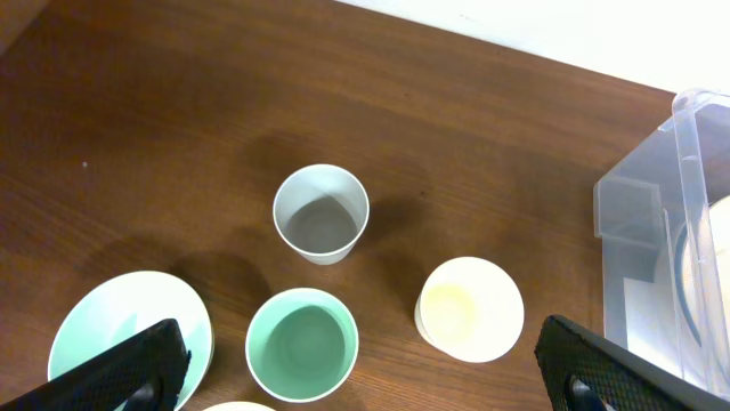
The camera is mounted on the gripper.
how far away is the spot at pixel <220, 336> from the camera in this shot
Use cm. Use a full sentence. From the viewpoint of this photo, the spot at pixel <220, 336> is 33 centimeters away.
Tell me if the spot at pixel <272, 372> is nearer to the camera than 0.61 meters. Yes.
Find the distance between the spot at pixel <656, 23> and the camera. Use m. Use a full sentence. In camera coordinates, the spot at pixel <656, 23> has a depth of 0.41 meters.
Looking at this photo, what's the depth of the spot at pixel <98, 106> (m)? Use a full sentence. The z-distance from the camera to the spot at pixel <98, 106> is 0.42 meters.
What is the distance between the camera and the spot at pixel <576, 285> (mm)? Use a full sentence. Looking through the camera, the spot at pixel <576, 285> is about 372 millimeters away.
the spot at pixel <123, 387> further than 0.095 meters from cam No.
